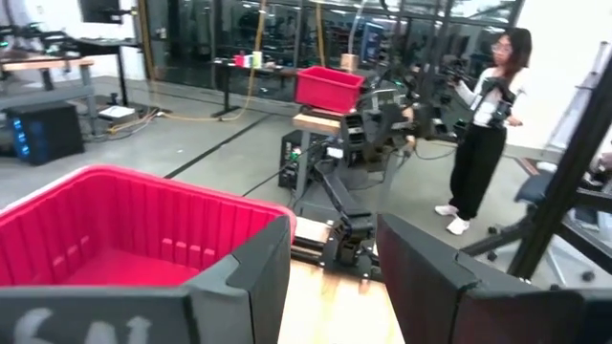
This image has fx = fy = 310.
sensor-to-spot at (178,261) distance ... 0.69 meters
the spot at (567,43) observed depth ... 3.76 meters
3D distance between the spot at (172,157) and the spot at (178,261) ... 2.81 meters
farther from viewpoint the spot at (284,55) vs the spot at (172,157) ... the spot at (284,55)
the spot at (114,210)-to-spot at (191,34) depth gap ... 4.46 meters
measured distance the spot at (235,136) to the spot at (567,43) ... 4.27 meters
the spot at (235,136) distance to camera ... 4.00 meters
